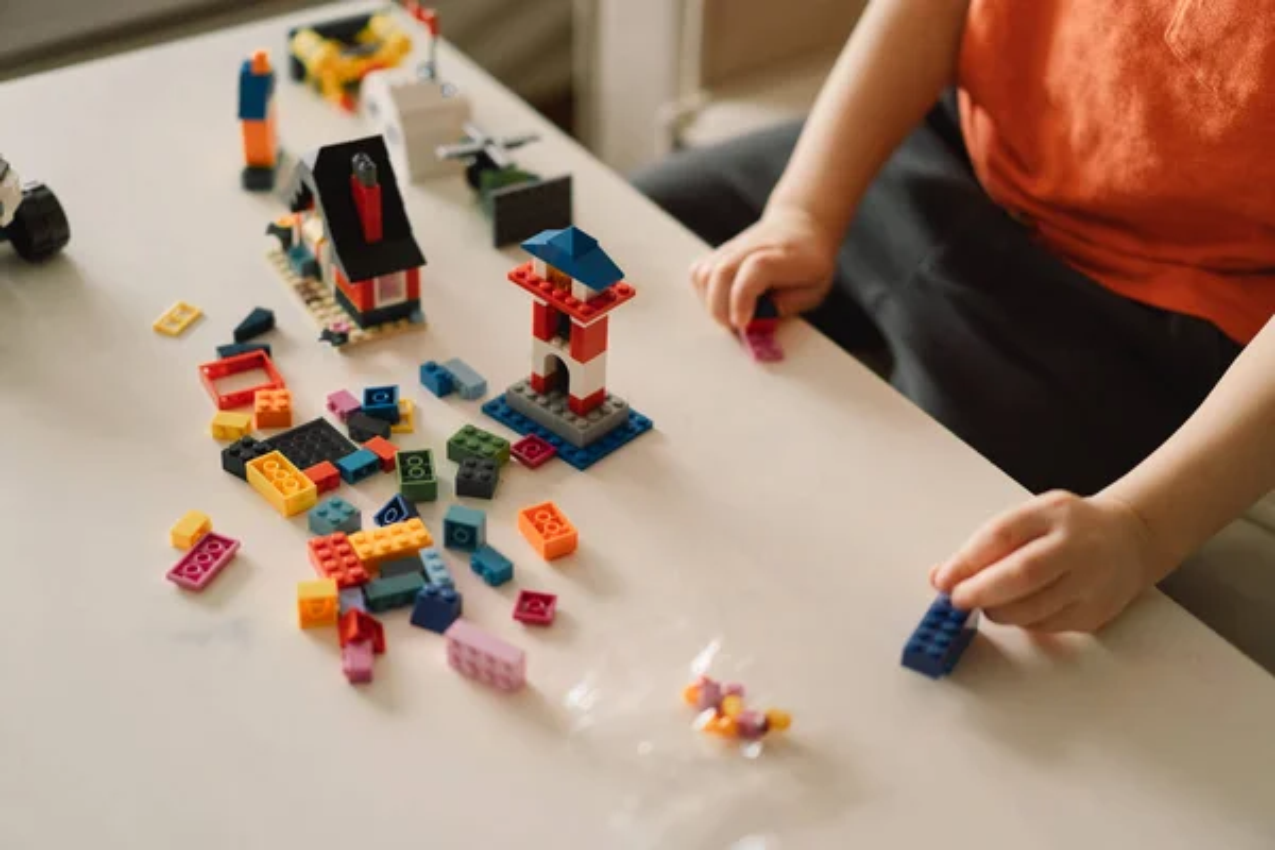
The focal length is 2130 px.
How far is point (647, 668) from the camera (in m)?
0.77
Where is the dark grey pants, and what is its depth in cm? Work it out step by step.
Position in the image: (976, 309)
Endpoints: (687, 151), (1176, 428)
Size in pixels = sqrt((1176 - 687)**2 + (428 - 151)**2) = 562 px
Physical size ~ 25.6 cm
Depth = focal length * physical size / size in pixels = 2130 * 25.6 / 562 = 97.0 cm
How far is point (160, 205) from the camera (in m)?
0.98
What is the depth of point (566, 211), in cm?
98.4
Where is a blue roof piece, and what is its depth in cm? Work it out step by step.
Position in the image: (574, 256)
Endpoints: (532, 236), (623, 279)
Size in pixels = sqrt((623 - 532)**2 + (279 - 236)**2) = 101 px
Physical size ~ 3.9 cm
Depth = focal length * physical size / size in pixels = 2130 * 3.9 / 101 = 82.2 cm
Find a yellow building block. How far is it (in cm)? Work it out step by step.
Position in the image: (389, 542)
Endpoints: (355, 551), (428, 532)
Size in pixels = sqrt((428 - 355)**2 + (551 - 532)**2) = 75 px
Physical size ~ 2.8 cm
Depth = focal length * physical size / size in pixels = 2130 * 2.8 / 75 = 79.5 cm
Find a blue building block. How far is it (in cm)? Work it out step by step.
Position in the image: (564, 445)
Endpoints: (483, 411), (649, 430)
Size in pixels = sqrt((649 - 483)**2 + (430 - 411)**2) = 167 px
Physical size ~ 6.8 cm
Depth = focal length * physical size / size in pixels = 2130 * 6.8 / 167 = 86.7 cm
